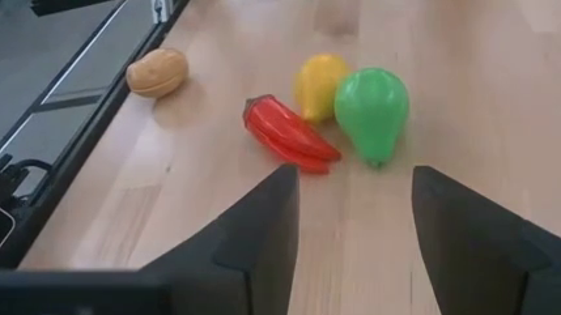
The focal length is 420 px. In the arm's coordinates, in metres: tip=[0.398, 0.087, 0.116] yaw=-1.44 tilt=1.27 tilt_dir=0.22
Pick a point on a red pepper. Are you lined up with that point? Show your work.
Red pepper: pixel (279, 124)
Going straight down, the gripper lands: below the image
Offset right in the image ≈ -0.067 m
Offset up in the image ≈ 0.154 m
Image right, in the arm's axes = (cos(yaw), sin(yaw)) = (cos(-1.44), sin(-1.44)) = (0.130, -0.991)
Image up, in the arm's axes = (-sin(yaw), cos(yaw)) = (0.991, 0.130)
Move = offset right * image right + offset up * image up = -0.067 * (0.130, -0.991) + 0.154 * (0.991, 0.130) = (0.144, 0.086) m
New position = tip + move = (0.398, 0.087) + (0.144, 0.086) = (0.542, 0.173) m
Distance to move = sqrt(0.144^2 + 0.086^2) = 0.168 m
Lined up (within 0.02 m)? 0.168 >= 0.02, so no
